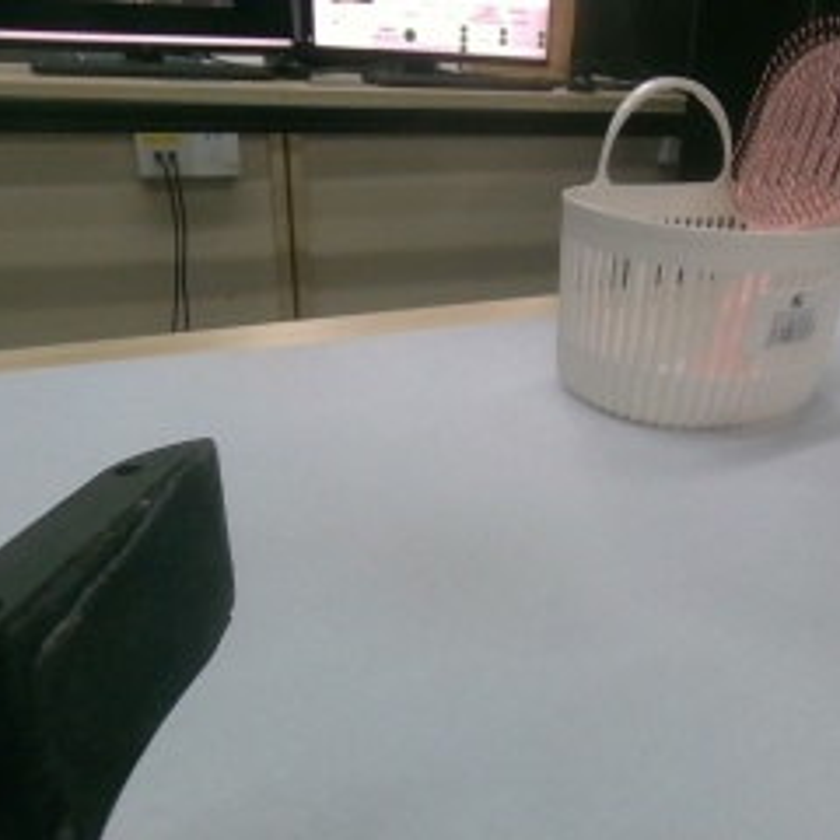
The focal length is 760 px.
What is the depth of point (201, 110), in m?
1.281
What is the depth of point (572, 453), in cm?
34.8
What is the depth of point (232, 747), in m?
0.197
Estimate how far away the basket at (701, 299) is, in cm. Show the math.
Actual size ≈ 13.6 cm
Edges: (566, 221), (837, 304)
Size in pixels = sqrt((837 - 566)^2 + (304 - 221)^2) = 283 px
Depth = focal length * actual size / size in pixels = 760 * 13.6 / 283 = 36.5 cm
